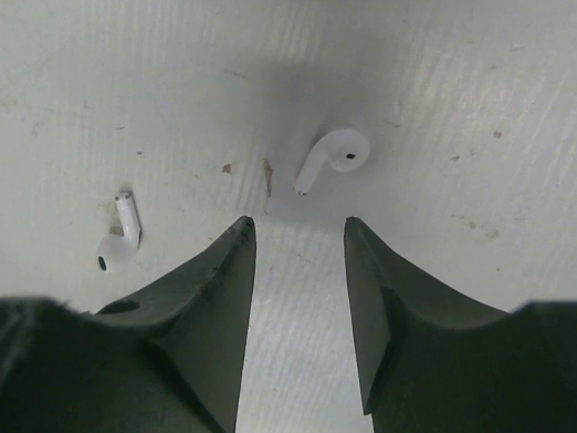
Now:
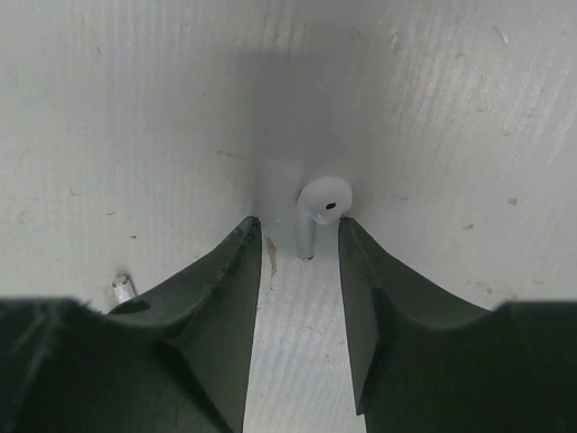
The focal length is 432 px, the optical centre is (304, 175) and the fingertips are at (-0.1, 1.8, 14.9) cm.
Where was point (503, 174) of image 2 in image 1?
[489, 107]
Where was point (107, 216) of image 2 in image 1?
[116, 131]
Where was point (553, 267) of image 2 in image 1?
[533, 204]
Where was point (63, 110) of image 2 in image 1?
[84, 22]
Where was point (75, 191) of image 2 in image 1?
[88, 103]
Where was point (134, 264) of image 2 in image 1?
[137, 180]
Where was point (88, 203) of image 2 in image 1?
[100, 116]
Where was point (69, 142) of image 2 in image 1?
[87, 54]
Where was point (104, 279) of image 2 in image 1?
[107, 195]
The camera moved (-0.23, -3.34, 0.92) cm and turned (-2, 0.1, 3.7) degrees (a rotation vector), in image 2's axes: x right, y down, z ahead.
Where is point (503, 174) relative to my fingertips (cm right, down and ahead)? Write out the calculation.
Same point in image 1: (489, 107)
Lens distortion: small
Without the rotation = (489, 107) rotated by (2, -0.1, -3.7) degrees = (484, 80)
Disparity in y = 80 − 174 = -94 px
Pixels from centre = 80 − 175 = -95 px
Depth = (focal length × move down − pixels from centre × move ahead) ÷ disparity = (432 × (-3.34) − (-95) × 0.92) ÷ (-94) = (-1442.88 − (-87.4)) ÷ (-94) = -1355.48 ÷ (-94) = 14.4 cm
Right of the camera = (x − centre x) × depth ÷ focal length = (503 − 304) × 14.4 ÷ 432 = 6.6 cm
Down from the camera = (y − centre y) × depth ÷ focal length = (174 − 175) × 14.4 ÷ 432 = 0.0 cm
Offset = (right, down, depth) − fingertips = (6.6, 0.0, 14.4) − (-0.1, 1.8, 14.9) = (6.7, -1.8, -0.5) cm
Between the fingers? no
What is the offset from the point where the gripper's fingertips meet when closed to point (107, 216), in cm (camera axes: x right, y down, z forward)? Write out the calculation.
Same point in image 1: (116, 131)
Lens distortion: small
Without the rotation = (116, 131) rotated by (2, -0.1, -3.7) degrees = (111, 128)
Disparity in y = 128 − 216 = -88 px
Pixels from centre = 128 − 175 = -47 px
Depth = (focal length × move down − pixels from centre × move ahead) ÷ disparity = (432 × (-3.34) − (-47) × 0.92) ÷ (-88) = (-1442.88 − (-43.24)) ÷ (-88) = -1399.64 ÷ (-88) = 15.9 cm
Right of the camera = (x − centre x) × depth ÷ focal length = (107 − 304) × 15.9 ÷ 432 = -7.3 cm
Down from the camera = (y − centre y) × depth ÷ focal length = (216 − 175) × 15.9 ÷ 432 = 1.5 cm
Offset = (right, down, depth) − fingertips = (-7.3, 1.5, 15.9) − (-0.1, 1.8, 14.9) = (-7.2, -0.3, 1.0) cm
Between the fingers? no
